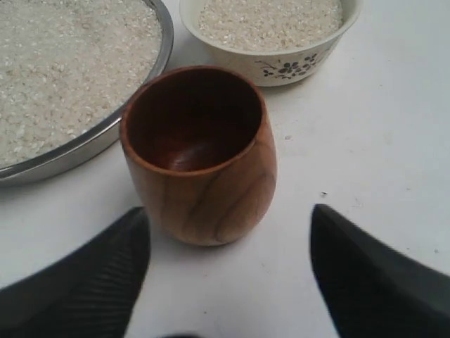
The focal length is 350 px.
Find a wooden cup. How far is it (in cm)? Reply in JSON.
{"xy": [197, 139], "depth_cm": 20.3}
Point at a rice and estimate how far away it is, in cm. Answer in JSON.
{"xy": [75, 56], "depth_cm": 25.6}
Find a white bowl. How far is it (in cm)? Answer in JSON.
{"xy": [268, 68], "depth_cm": 22.7}
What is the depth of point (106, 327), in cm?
8.6
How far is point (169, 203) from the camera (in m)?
0.152
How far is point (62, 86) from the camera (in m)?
0.235
